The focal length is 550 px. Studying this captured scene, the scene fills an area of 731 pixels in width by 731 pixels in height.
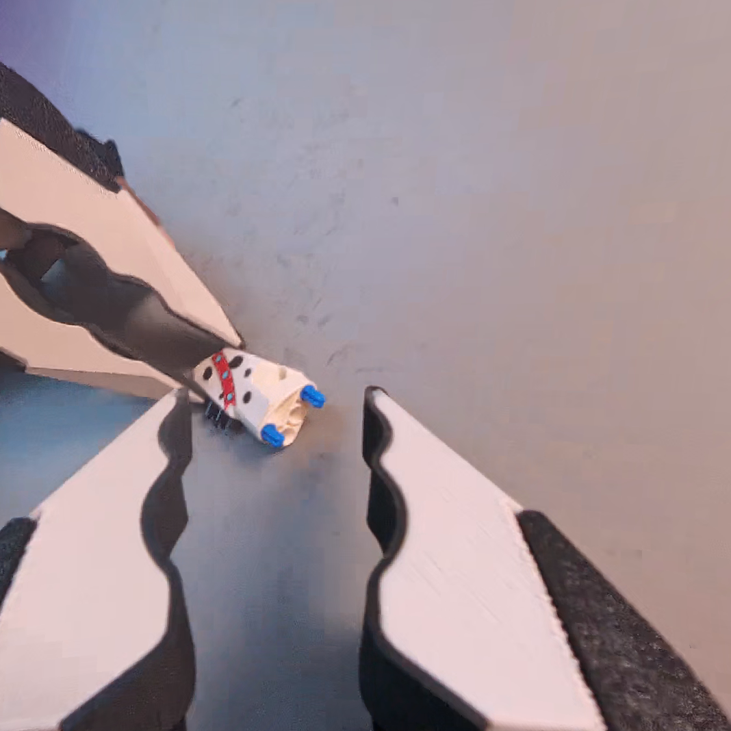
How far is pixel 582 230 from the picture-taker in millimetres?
177

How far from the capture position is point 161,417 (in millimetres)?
113

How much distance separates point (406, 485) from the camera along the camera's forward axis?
3.95 inches

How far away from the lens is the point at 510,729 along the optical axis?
0.195ft

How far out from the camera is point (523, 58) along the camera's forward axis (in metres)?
0.208

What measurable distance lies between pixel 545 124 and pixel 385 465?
0.137 metres

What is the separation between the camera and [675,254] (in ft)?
0.542

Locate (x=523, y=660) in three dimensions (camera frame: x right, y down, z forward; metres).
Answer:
(0.019, 0.038, 0.068)

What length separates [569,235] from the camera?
7.03 inches

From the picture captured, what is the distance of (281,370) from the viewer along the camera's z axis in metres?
0.185

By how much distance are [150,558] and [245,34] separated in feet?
0.874

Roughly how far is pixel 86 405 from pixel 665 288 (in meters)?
0.218

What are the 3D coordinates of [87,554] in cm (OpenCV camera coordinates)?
(-4.3, 2.9, 7.5)

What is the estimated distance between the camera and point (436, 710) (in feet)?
0.205

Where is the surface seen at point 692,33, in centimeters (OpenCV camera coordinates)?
(8.7, -8.8, 18.8)
